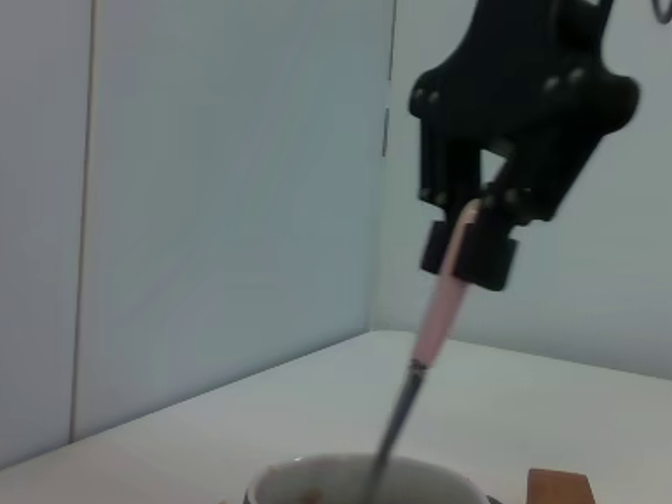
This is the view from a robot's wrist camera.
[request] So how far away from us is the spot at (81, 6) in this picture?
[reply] 59.1 cm
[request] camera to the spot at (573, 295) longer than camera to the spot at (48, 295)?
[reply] yep
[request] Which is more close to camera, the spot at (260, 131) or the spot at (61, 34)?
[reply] the spot at (61, 34)
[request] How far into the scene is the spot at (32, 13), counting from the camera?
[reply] 55.9 cm
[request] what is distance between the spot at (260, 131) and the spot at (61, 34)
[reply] 22.1 cm
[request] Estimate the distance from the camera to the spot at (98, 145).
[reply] 62.0 cm
